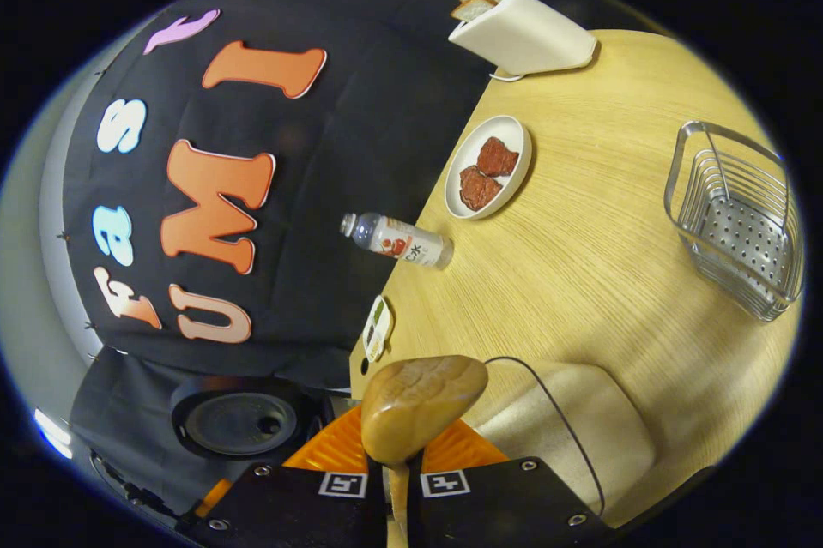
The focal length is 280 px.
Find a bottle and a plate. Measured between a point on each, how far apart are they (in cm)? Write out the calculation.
Bottle: at (383, 234), depth ≈ 42.2 cm
Plate: at (501, 127), depth ≈ 35.6 cm
Gap in the image plane ≈ 27.4 cm
Depth gap = 42.2 − 35.6 = 6.6 cm
Total distance = √(gap in the image plane² + depth gap²) = √(27.4² + 6.6²) = 28.2 cm
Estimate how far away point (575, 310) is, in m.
0.214
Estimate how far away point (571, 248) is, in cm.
23.5
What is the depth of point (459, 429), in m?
0.101
